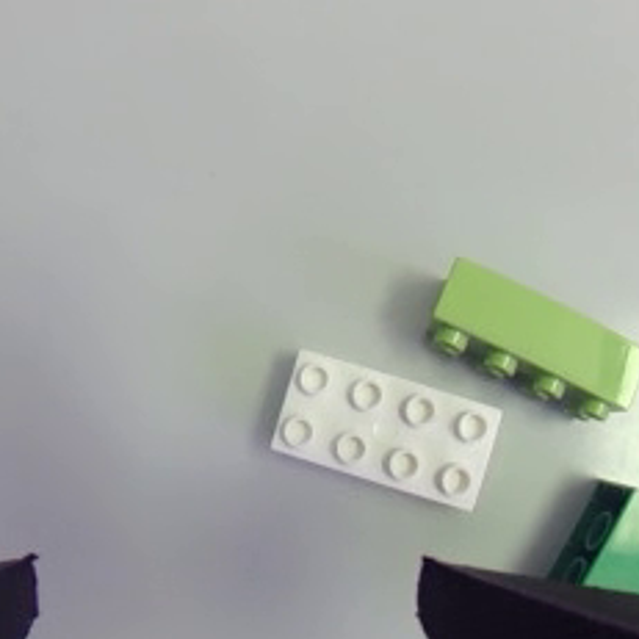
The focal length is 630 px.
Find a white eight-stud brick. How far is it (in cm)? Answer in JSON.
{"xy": [385, 430], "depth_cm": 17.7}
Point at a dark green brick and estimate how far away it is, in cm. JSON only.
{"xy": [612, 535], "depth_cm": 15.0}
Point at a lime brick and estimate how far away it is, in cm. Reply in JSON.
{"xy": [538, 338], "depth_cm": 15.7}
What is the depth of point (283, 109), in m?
0.205
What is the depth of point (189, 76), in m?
0.214
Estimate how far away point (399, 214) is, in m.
0.196
